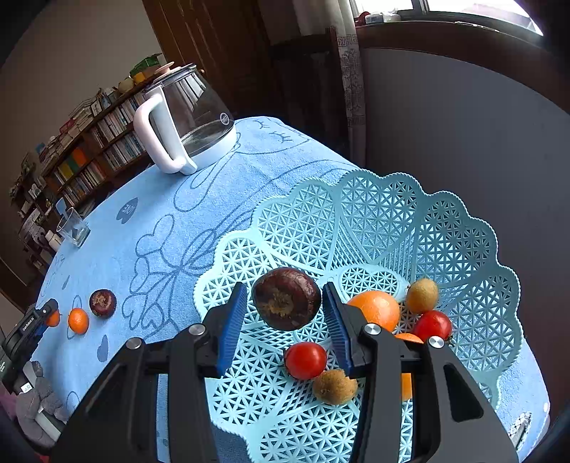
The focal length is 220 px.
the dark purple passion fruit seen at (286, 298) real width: 1.4 inches
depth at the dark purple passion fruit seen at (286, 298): 4.4 inches
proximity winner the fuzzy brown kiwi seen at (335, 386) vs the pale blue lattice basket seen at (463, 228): The fuzzy brown kiwi
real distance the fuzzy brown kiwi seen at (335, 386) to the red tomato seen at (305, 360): 1.0 inches
